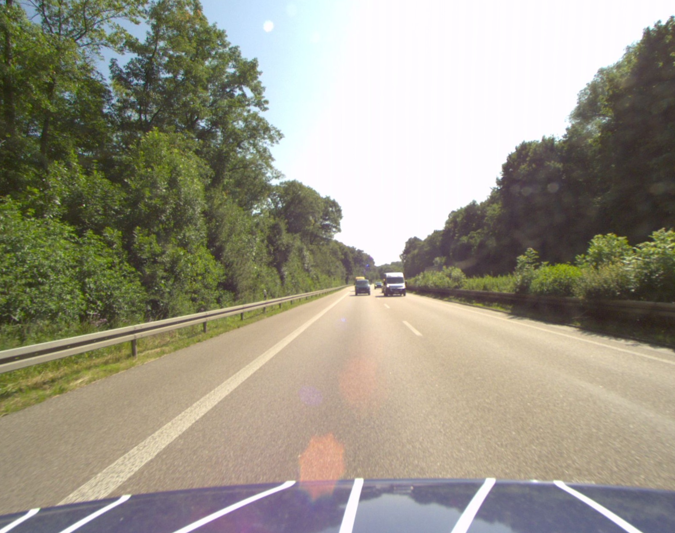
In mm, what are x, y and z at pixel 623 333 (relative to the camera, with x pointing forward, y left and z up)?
(9269, -7194, -1679)

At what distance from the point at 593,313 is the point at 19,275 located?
14.6m

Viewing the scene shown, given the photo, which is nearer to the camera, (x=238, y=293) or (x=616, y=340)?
(x=616, y=340)

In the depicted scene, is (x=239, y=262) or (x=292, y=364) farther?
(x=239, y=262)

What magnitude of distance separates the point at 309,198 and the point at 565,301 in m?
70.5

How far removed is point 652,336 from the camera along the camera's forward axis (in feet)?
27.9

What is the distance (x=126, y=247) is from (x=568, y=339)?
1566 centimetres

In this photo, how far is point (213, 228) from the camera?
67.7ft

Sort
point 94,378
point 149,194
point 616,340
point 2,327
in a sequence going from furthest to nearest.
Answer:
point 149,194
point 616,340
point 2,327
point 94,378

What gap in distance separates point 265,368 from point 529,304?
11958 millimetres

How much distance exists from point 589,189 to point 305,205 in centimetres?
5041

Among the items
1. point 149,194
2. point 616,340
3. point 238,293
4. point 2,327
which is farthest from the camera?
point 238,293

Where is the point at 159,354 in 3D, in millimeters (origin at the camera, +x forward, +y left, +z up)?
(9905, 4397, -2222)

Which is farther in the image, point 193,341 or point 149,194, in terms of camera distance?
point 149,194

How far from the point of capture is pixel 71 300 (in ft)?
33.5

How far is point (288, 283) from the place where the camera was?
38335 millimetres

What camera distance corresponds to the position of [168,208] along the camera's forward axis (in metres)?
15.6

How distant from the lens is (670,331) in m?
8.42

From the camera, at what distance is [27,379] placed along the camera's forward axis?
7.03 meters

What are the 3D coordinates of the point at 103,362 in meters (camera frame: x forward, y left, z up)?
(9.66, 5.62, -2.34)

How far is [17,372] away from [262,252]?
24371 millimetres

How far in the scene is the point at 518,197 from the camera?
175ft

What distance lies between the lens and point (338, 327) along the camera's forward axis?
14379 mm
